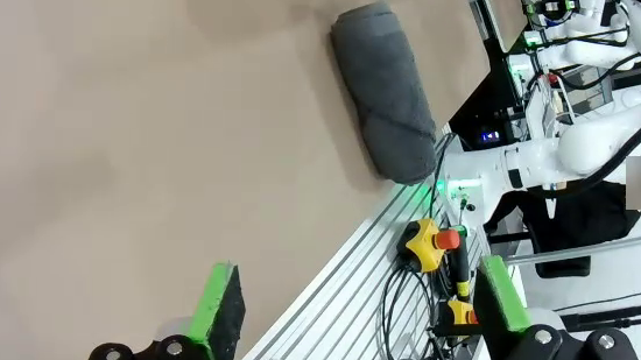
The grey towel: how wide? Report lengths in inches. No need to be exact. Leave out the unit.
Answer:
3
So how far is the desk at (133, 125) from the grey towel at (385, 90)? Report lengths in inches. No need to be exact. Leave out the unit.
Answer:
10
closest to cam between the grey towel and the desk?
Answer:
desk
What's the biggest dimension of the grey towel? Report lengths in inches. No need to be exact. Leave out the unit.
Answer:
8
